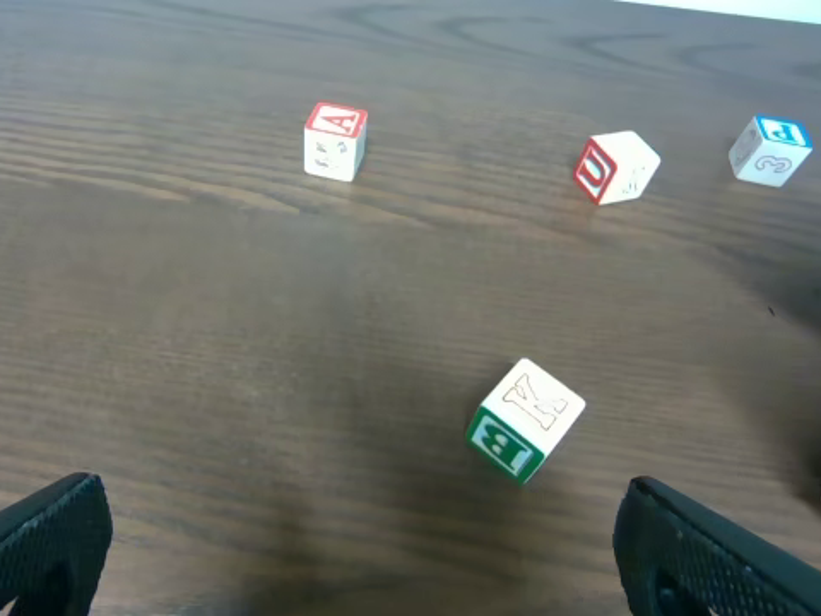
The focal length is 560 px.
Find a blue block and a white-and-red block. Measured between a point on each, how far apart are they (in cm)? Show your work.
Blue block: at (770, 149), depth ~ 34.1 cm
White-and-red block: at (614, 168), depth ~ 31.1 cm
Difference in the image plane ~ 11.3 cm
Depth difference = 34.1 - 31.1 = 3.0 cm
Straight-line distance = sqrt(difference in the image plane**2 + depth difference**2) = sqrt(11.3**2 + 3.0**2) = 11.7 cm
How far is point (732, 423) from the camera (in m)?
0.245
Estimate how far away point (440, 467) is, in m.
0.221
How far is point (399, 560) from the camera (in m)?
0.198
